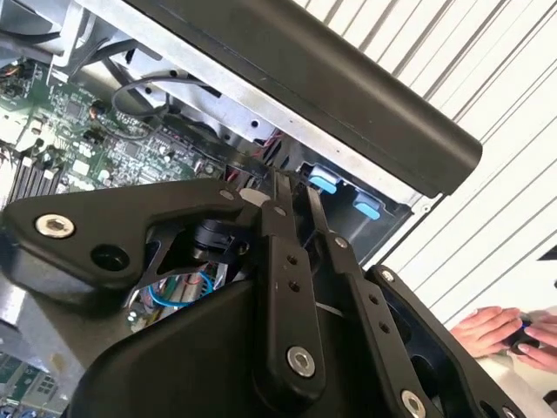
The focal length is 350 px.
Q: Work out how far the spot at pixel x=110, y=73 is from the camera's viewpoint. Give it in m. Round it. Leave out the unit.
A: 0.31
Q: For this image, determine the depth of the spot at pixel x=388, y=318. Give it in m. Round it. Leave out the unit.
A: 0.09
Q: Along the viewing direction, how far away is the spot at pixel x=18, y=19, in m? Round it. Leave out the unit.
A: 0.21
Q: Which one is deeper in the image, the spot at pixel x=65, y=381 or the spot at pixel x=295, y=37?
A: spot at pixel x=295, y=37
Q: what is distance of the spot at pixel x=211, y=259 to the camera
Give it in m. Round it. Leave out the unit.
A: 0.11
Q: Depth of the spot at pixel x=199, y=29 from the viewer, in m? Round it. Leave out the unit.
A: 0.15
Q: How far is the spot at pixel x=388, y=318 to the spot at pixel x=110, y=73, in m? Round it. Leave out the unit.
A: 0.32
